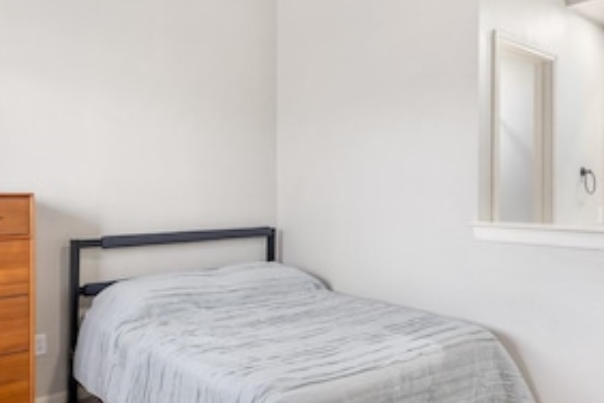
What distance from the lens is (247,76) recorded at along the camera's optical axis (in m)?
4.06

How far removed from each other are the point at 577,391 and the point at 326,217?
1786mm

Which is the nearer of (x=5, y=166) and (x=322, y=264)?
(x=5, y=166)

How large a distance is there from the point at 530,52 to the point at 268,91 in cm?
177

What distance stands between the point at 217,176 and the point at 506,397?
2234 millimetres

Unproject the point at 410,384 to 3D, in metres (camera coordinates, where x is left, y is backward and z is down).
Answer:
(-0.42, -2.24, 0.69)

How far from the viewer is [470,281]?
116 inches

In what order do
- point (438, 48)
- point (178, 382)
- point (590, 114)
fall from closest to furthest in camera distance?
point (178, 382) < point (438, 48) < point (590, 114)

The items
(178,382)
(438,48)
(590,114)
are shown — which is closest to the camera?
(178,382)

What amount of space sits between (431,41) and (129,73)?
1.79 meters

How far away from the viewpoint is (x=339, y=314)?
306 cm

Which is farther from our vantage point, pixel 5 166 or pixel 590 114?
pixel 590 114

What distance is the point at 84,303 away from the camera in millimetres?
3496

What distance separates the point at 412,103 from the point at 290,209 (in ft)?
4.10

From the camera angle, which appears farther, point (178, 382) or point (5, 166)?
point (5, 166)

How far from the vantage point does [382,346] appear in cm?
246

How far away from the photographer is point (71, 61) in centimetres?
343

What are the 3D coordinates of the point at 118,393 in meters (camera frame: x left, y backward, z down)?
(0.82, -2.77, 0.87)

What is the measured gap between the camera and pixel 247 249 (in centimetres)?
409

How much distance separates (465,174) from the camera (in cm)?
296

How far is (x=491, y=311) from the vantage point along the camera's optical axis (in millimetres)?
2862

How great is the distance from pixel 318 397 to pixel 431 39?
200 centimetres

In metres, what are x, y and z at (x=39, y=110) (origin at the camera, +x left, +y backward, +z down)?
(1.43, -3.34, -0.50)
